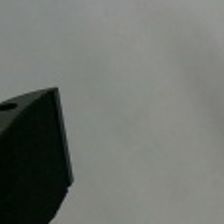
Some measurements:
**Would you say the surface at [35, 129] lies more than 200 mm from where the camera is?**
No.

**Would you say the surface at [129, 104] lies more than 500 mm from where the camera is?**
No.

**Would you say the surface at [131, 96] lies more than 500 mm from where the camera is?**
No.

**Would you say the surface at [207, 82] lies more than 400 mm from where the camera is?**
No.

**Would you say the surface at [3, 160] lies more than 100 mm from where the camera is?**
No.

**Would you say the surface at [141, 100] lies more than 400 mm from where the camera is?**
No.

